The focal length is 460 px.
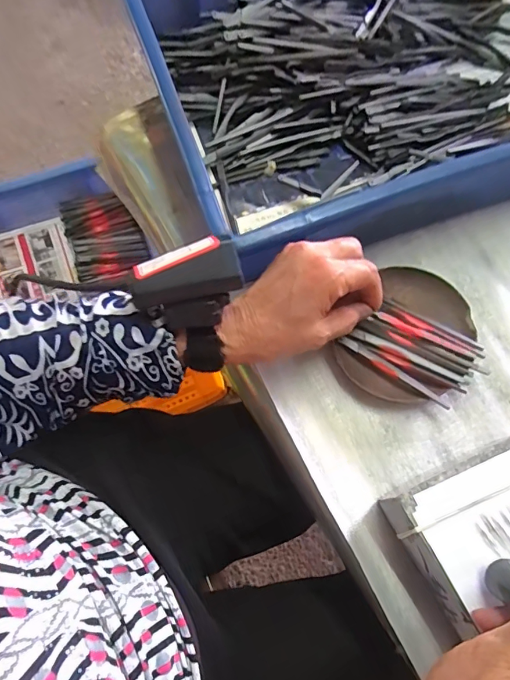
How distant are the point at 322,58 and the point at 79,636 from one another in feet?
1.59

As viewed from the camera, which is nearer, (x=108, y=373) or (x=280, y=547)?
(x=108, y=373)

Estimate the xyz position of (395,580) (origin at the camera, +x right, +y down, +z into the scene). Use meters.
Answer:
(0.105, 0.183, 0.306)

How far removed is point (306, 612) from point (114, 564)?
209mm

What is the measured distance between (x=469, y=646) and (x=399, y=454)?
0.16 m

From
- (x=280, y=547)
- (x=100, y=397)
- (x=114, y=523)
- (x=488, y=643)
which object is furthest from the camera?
(x=280, y=547)

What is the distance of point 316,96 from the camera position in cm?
45.3

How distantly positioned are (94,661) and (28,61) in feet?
4.64

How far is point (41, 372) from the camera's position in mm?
309

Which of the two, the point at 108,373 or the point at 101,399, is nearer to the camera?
the point at 108,373

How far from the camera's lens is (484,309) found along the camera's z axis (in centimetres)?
39.8

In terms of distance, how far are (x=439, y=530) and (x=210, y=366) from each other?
0.621 feet

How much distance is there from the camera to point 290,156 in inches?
18.18

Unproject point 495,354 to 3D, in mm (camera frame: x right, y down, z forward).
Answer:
(201, 20, 380)

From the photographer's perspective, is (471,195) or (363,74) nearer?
(471,195)

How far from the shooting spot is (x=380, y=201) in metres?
0.37

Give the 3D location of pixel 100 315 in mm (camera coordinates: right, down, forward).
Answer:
(-102, -9, 317)

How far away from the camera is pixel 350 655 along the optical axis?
13.74 inches

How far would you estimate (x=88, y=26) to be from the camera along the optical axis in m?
1.34

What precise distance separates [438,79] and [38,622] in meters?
0.53

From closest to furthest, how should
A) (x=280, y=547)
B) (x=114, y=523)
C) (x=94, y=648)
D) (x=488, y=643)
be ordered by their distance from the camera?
(x=488, y=643) < (x=94, y=648) < (x=114, y=523) < (x=280, y=547)

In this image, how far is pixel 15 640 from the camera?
7.43 inches

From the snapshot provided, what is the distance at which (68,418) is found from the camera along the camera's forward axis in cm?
36.4
